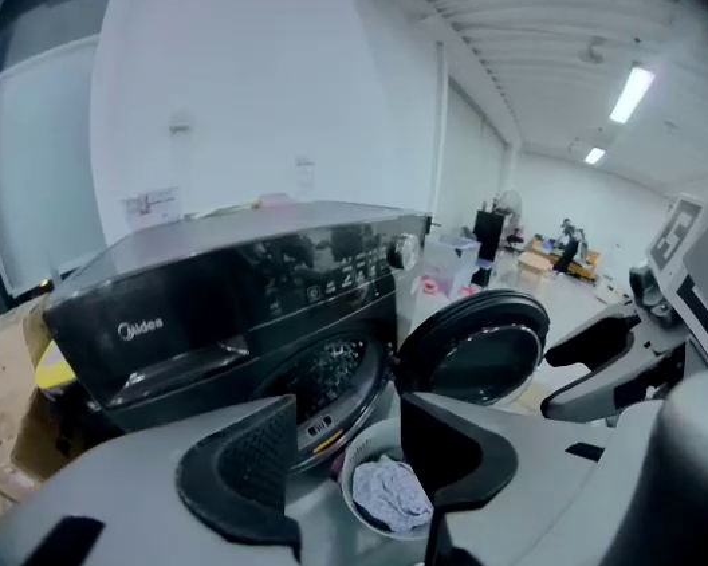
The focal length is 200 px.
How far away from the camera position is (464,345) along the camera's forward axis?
0.421 meters

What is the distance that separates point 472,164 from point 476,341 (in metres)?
3.267

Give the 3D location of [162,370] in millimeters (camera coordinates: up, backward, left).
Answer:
(-89, -150, 198)

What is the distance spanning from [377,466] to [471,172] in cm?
353.0

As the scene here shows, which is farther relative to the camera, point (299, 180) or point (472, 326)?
point (299, 180)

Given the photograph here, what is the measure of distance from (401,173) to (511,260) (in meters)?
4.306

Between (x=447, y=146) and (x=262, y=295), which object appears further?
(x=447, y=146)

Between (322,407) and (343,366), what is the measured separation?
138mm

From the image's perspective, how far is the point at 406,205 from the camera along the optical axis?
168.8cm

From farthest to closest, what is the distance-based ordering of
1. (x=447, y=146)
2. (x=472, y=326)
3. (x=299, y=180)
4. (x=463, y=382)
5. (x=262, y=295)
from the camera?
(x=447, y=146)
(x=299, y=180)
(x=463, y=382)
(x=472, y=326)
(x=262, y=295)

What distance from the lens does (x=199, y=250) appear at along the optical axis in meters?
0.157

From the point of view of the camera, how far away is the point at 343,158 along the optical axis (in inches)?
43.78

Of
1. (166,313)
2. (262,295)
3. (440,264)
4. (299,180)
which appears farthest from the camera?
(440,264)

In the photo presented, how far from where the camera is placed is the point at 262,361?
0.228 metres

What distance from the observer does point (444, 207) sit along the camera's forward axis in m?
2.333

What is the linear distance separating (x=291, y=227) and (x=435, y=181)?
2.057m

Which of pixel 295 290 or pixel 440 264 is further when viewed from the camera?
pixel 440 264

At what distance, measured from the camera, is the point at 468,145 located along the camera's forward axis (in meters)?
2.365

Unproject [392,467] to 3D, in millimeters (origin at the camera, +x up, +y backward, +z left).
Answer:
(-577, -493, -127)

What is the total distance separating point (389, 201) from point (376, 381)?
134.7 centimetres

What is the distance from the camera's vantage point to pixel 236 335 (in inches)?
7.77

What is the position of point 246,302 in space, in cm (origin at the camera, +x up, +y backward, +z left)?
(-1.9, -19.5, 11.3)

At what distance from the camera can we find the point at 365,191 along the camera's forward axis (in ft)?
4.304
